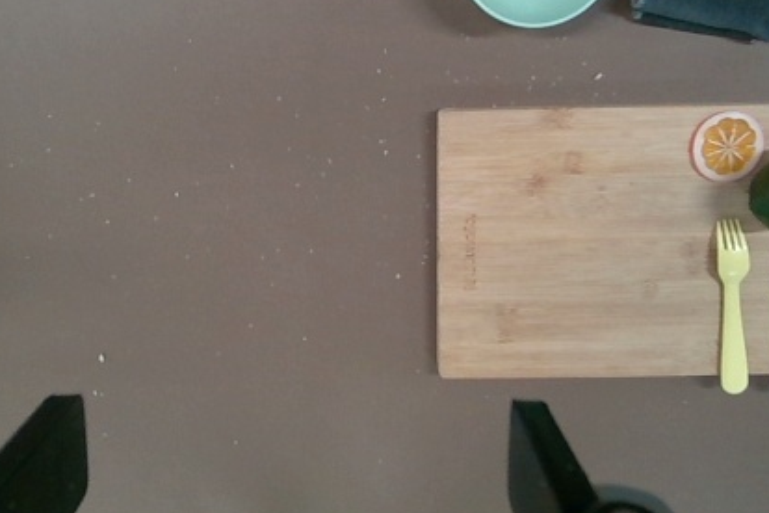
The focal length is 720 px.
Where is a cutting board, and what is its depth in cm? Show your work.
Pixel: (576, 212)
Edge pixels: (640, 108), (645, 374)
Size in the image = √((645 - 640)² + (374 - 108)²) = 266 px
Physical size ≈ 23.4 cm
Distance = focal length × physical size / size in the image = 720 × 23.4 / 266 = 63.3 cm
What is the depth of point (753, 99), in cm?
58.4
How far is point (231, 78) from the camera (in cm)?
59.9
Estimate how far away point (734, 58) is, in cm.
57.8
